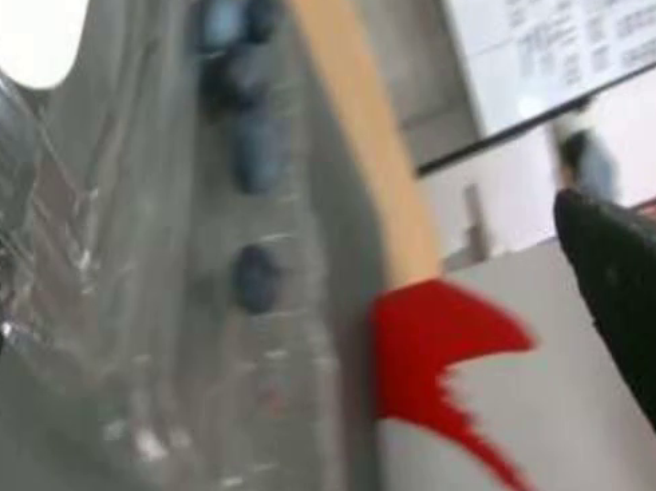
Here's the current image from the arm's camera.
In this image, the depth of pixel (304, 482) is roughly 0.29 m.
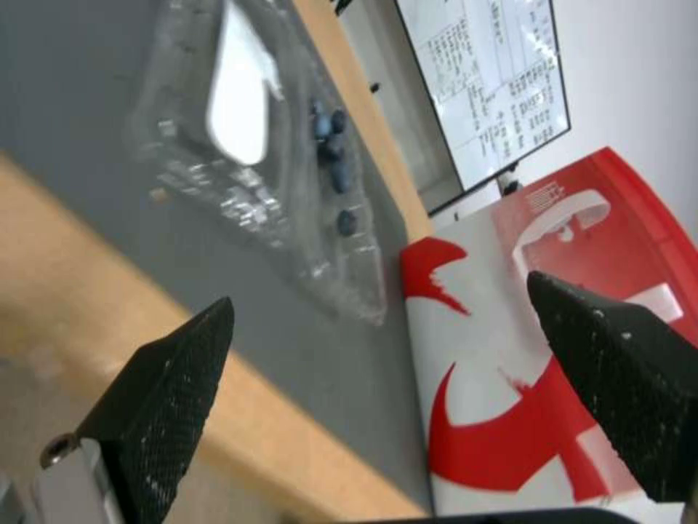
In this image, the depth of pixel (152, 466) is roughly 0.07 m.
